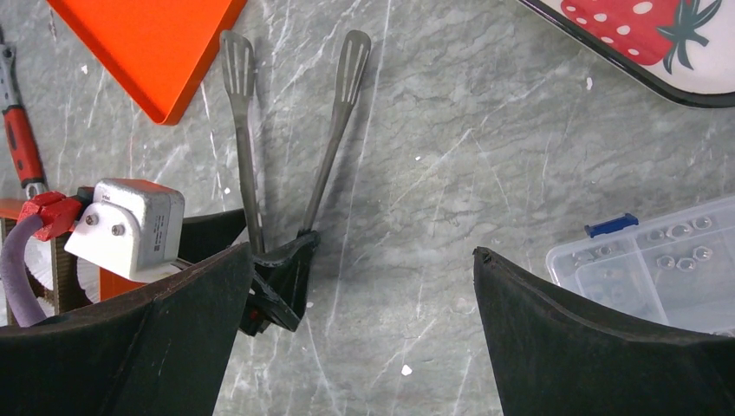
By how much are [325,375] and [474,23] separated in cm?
33.1

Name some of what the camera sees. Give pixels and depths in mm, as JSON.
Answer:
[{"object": "tray", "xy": [659, 35], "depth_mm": 233}]

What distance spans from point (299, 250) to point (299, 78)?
0.155 meters

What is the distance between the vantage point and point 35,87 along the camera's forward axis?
0.492m

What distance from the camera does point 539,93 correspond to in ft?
0.871

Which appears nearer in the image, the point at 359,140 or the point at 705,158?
the point at 705,158

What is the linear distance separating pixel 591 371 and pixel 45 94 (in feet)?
2.136

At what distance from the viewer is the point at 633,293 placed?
21.9cm

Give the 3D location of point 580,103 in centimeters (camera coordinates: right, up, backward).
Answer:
(14.2, 7.1, -25.7)

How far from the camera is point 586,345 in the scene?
0.227 feet

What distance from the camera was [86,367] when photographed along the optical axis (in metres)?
0.065

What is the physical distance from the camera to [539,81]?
0.265 meters

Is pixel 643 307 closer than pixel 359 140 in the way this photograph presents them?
Yes

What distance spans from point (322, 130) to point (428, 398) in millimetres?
249

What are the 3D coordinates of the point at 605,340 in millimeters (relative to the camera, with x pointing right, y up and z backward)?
(39, -23, -63)

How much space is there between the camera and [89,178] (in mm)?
467

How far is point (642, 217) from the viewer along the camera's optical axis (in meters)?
0.249

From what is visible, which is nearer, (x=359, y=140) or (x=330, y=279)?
(x=359, y=140)
